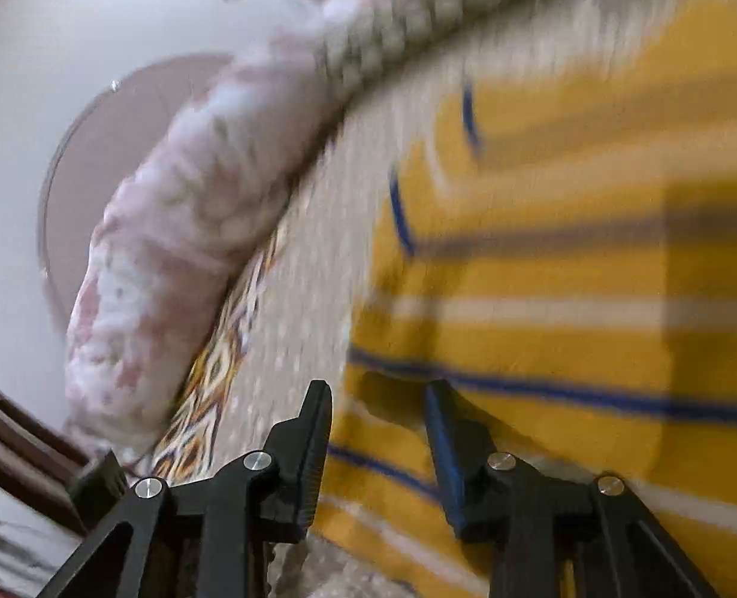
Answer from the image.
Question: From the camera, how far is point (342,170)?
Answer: Around 46 centimetres

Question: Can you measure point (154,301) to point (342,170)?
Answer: Around 33 centimetres

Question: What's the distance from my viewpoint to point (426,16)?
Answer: Around 36 centimetres

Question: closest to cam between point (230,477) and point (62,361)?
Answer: Point (230,477)

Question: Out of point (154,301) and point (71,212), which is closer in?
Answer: Point (154,301)

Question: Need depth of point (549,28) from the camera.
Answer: Around 26 centimetres

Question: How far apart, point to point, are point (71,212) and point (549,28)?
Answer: Around 144 centimetres

